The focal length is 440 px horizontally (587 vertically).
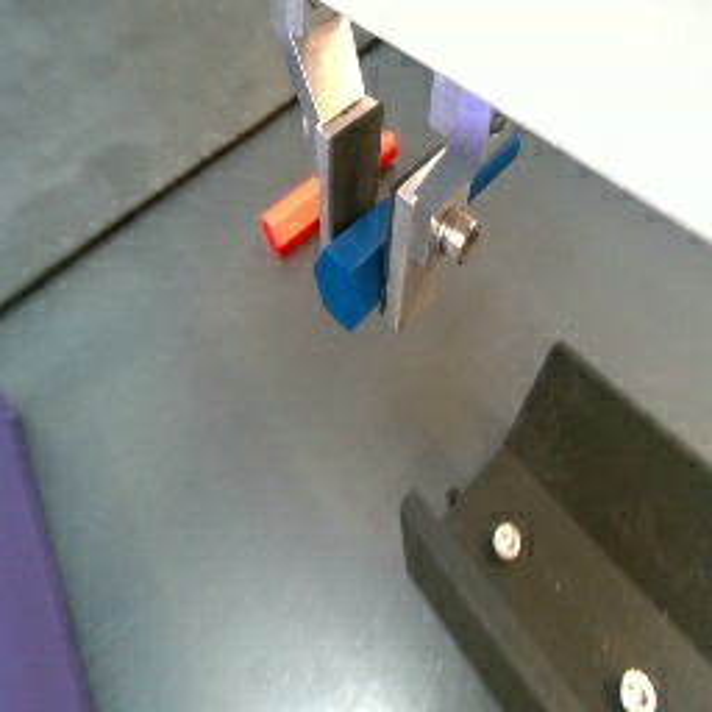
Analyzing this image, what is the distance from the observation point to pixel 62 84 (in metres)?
0.296

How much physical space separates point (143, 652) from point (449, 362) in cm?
16.7

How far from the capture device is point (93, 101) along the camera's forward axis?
0.995 ft

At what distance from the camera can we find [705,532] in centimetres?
14.0

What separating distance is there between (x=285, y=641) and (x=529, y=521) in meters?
0.103

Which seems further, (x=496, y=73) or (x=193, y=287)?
(x=193, y=287)

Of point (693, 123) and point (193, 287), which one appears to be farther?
point (193, 287)

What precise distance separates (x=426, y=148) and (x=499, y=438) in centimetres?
17.7

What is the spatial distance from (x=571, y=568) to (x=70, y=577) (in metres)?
0.214

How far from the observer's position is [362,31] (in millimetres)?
384

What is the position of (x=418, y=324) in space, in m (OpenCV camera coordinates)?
(0.038, -0.014, 0.235)

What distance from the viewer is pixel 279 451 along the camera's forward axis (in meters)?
0.211

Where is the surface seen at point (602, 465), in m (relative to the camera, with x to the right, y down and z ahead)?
(0.095, 0.030, 0.161)

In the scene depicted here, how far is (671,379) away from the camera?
19.7cm

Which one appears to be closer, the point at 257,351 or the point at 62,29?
the point at 257,351

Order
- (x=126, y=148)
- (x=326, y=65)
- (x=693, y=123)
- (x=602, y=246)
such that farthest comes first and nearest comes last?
(x=126, y=148)
(x=602, y=246)
(x=326, y=65)
(x=693, y=123)

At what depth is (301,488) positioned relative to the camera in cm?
20.1

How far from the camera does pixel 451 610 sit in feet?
0.463

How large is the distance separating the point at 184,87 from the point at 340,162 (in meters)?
0.250

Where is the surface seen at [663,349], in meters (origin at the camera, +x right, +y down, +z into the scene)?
(0.150, -0.004, 0.205)

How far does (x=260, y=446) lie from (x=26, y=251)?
21.1cm

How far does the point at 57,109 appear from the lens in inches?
11.63

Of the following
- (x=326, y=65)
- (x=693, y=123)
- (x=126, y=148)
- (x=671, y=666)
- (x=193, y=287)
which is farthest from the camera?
(x=126, y=148)
